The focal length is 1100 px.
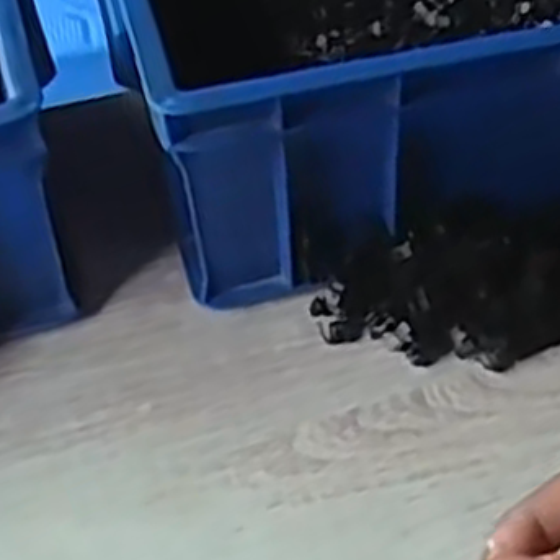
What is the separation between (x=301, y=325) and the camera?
1.670ft

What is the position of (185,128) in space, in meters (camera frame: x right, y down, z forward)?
(-0.037, -0.059, 0.432)

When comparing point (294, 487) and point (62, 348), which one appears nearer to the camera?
point (294, 487)

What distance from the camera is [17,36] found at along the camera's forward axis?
0.46 m

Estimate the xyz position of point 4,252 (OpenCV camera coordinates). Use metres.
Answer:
(-0.116, -0.012, 0.475)

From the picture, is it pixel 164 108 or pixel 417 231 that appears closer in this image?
pixel 164 108

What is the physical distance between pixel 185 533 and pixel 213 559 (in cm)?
1.7

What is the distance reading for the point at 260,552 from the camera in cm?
43.1

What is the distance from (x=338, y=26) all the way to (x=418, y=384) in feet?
0.61

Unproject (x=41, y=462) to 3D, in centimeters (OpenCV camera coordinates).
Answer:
(-9.8, 7.5, 46.6)

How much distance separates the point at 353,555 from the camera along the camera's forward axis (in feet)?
1.40

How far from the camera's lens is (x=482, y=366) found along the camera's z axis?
0.48 m

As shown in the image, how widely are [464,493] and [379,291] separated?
0.10 m

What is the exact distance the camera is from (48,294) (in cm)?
50.0

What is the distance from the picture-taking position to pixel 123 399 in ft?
1.59

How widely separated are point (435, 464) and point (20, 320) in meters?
0.20

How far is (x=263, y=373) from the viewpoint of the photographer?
1.614ft

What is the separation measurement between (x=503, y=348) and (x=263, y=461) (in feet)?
0.38

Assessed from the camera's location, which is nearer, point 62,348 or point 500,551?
point 500,551

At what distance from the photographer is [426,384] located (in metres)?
0.48

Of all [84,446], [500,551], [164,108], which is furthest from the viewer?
[84,446]

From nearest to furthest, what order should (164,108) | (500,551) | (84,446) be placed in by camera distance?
(500,551)
(164,108)
(84,446)

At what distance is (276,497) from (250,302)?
0.340 ft
